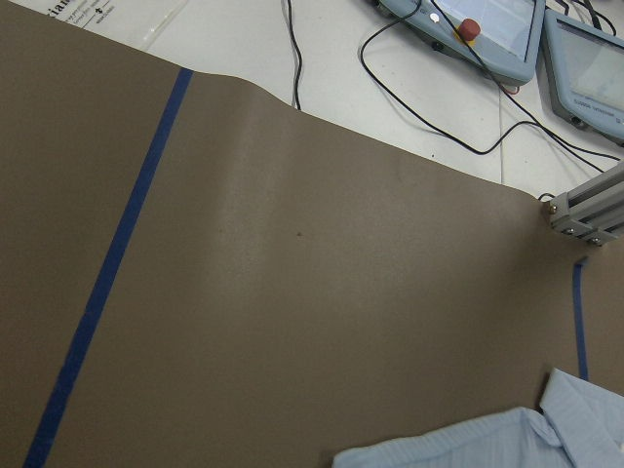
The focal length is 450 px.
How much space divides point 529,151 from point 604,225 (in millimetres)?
251

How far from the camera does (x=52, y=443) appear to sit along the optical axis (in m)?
0.25

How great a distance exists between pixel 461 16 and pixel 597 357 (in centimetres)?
50.2

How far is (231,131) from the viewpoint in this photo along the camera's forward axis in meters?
0.36

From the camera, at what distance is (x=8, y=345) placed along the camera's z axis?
0.840 ft

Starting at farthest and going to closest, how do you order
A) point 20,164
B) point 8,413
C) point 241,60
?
point 241,60 → point 20,164 → point 8,413

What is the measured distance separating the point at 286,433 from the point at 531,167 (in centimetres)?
52.8

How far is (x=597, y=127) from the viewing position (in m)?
0.69

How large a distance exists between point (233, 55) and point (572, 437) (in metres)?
0.51

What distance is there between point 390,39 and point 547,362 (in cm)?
46.5

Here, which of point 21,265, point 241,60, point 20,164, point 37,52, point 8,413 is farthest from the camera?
point 241,60

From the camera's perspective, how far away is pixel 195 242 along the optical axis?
0.32m

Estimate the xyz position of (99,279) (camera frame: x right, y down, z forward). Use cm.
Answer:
(-13.4, 2.7, 28.6)

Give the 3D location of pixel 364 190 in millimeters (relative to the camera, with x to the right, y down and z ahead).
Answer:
(44, -39, 386)

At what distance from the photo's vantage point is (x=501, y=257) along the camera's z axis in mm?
413

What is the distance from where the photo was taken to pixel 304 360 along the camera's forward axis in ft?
1.03

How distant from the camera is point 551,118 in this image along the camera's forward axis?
27.45 inches

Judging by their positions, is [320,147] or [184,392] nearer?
[184,392]

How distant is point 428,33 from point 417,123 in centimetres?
14.7

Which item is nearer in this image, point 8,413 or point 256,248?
point 8,413

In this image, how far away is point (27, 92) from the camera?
1.031 ft

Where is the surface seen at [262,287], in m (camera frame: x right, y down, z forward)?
(-0.035, 0.036, 0.323)

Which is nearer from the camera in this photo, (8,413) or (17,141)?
(8,413)
